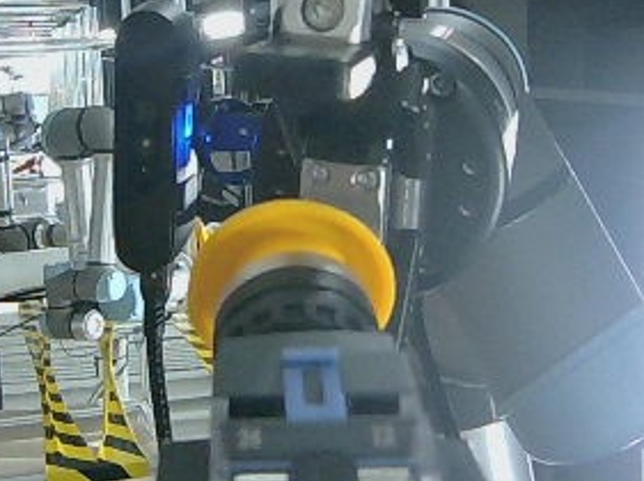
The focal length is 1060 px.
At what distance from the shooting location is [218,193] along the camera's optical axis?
342 millimetres

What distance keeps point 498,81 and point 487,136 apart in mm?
97

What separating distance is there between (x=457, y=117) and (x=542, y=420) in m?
0.18

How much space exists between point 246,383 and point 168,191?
179 mm

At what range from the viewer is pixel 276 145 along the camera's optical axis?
27.1cm

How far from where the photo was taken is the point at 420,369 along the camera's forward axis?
0.43 metres

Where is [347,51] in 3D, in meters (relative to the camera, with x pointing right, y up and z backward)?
(0.005, 0.036, -0.200)

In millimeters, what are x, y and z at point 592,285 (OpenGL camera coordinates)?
(104, -16, -426)

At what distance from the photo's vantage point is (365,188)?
234mm

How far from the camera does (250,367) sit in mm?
159

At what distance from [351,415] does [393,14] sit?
100mm

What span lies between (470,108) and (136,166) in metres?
0.10

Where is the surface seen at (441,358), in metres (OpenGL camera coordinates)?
(0.048, -0.048, -0.452)

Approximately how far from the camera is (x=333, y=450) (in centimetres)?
13.2

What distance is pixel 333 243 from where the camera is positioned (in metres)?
0.20

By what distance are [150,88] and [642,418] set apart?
24.0cm

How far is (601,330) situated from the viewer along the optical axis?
16.73 inches

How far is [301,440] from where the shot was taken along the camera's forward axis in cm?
13.4
